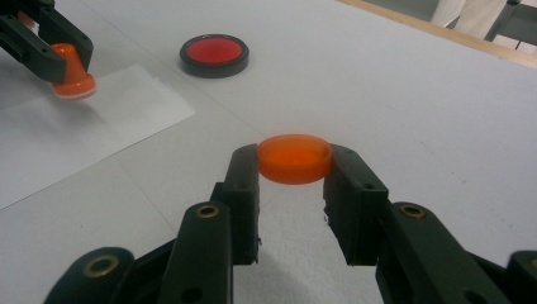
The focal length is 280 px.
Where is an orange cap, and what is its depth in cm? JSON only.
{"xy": [77, 88], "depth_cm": 18.5}
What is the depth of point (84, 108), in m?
0.224
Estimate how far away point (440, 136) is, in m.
0.220
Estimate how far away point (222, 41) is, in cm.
29.0
